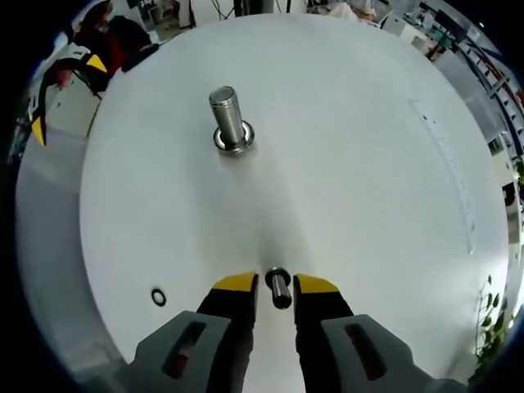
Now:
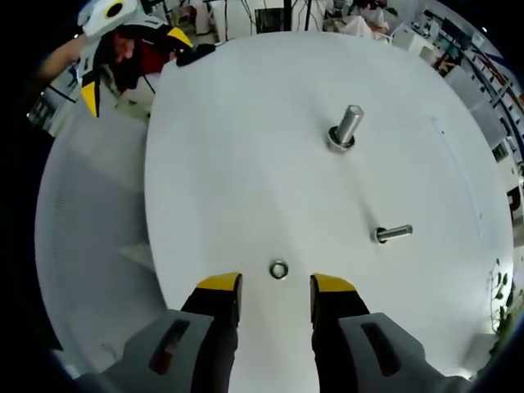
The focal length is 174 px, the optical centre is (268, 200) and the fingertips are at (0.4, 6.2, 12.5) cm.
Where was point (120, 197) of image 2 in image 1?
[67, 211]
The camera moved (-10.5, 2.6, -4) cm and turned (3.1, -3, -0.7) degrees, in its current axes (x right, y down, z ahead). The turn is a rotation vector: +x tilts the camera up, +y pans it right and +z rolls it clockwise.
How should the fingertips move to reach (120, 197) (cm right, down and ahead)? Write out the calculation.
Same point in image 1: (67, 211)
Lens distortion: too large to triangulate
Depth ≈ 17.7 cm
Right of the camera ≈ -20.4 cm
Down from the camera ≈ -0.4 cm
From the fingertips = (right, down, depth) − fingertips = (-20.4, -0.4, 17.7) − (0.4, 6.2, 12.5) = (-20.8, -6.6, 5.2) cm
Would the fingertips close on that exact spot? no
